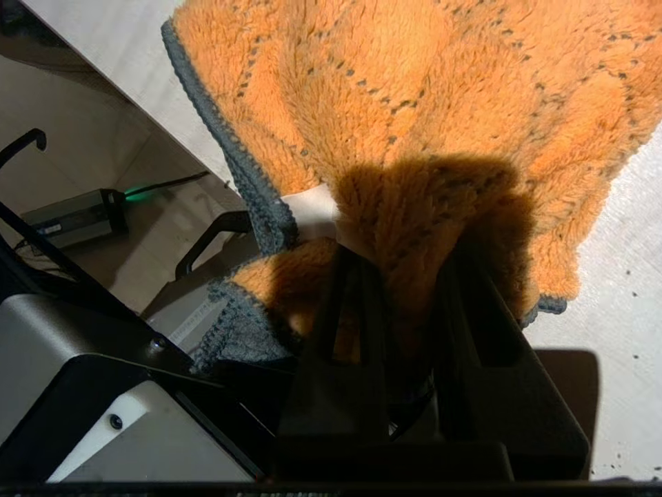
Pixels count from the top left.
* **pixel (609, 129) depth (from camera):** 0.102 meters
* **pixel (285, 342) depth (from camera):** 0.124 meters
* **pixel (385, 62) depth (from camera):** 0.108 meters
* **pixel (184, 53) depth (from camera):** 0.121 meters
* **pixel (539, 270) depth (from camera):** 0.113 meters
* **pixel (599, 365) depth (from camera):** 0.137 meters
